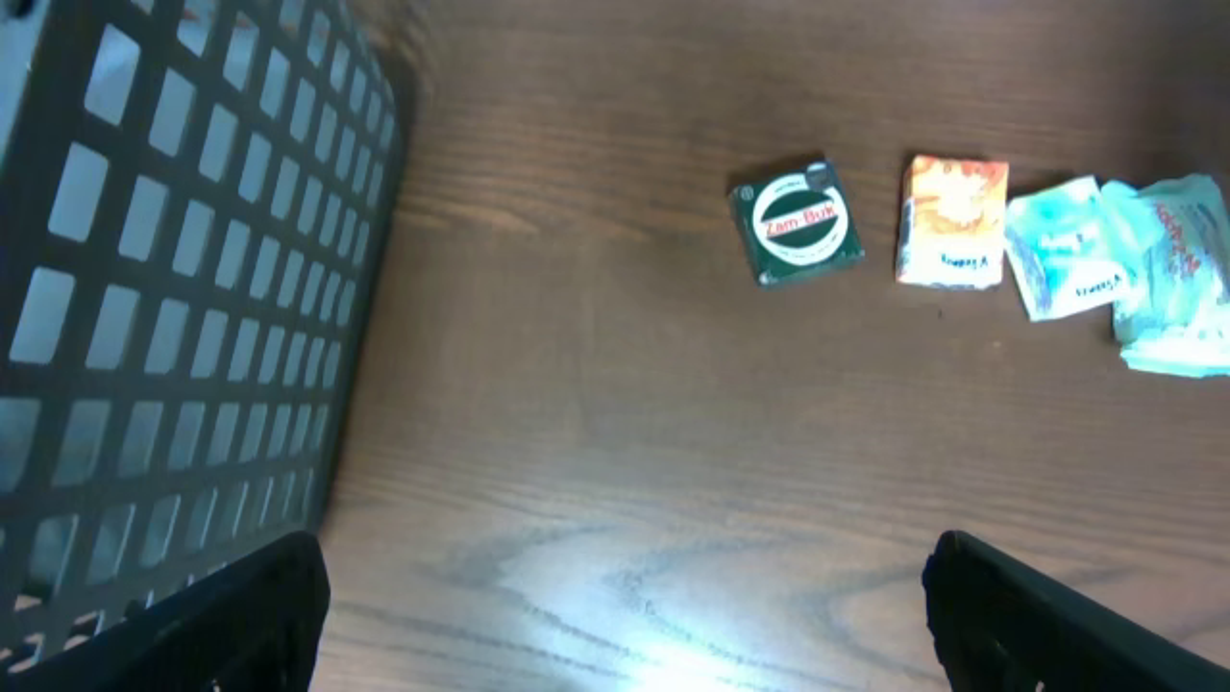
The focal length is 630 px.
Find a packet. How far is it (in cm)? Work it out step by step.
Position in the image: (1069, 260)
Edge pixels: (1048, 192), (1087, 308)
Size in the image = √((1087 − 1048)² + (308 − 192)²) = 122 px
Actual size ≈ 7.1 cm
Distance from the camera = focal length × actual size ÷ size in the image = 630 × 7.1 ÷ 122 = 36.7 cm
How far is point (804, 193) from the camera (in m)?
0.372
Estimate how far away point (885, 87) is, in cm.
40.5
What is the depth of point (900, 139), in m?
0.400
